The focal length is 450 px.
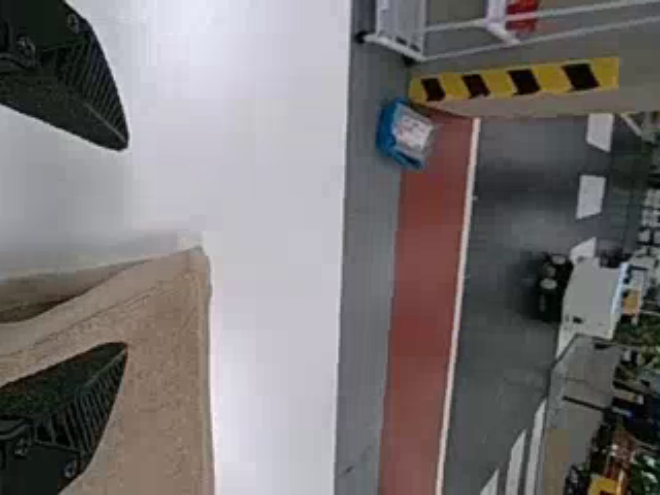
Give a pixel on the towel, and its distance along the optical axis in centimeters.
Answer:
[159, 392], 26.8 centimeters

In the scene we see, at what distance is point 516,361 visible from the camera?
14.581 feet

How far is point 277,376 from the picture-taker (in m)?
0.37

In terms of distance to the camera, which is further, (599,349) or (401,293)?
(599,349)

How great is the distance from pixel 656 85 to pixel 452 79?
2.287 ft

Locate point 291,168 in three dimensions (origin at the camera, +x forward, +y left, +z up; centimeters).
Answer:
(34.7, 3.0, 6.2)

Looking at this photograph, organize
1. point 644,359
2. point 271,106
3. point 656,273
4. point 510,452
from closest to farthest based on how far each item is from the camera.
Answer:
point 271,106 → point 510,452 → point 644,359 → point 656,273

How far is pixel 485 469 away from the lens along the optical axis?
406.0 cm

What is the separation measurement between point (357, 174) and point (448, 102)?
0.61 meters

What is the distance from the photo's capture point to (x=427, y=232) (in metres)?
2.43

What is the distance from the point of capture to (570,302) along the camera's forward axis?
443.6cm

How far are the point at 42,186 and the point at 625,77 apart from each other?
1868 mm

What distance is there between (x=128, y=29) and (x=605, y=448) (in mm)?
12881

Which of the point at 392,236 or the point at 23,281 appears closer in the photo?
the point at 23,281

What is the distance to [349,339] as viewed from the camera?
1943 mm

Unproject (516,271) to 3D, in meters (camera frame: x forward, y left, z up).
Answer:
(3.984, -1.604, -0.205)

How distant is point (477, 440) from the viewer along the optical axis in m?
3.75

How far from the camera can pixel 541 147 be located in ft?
13.29
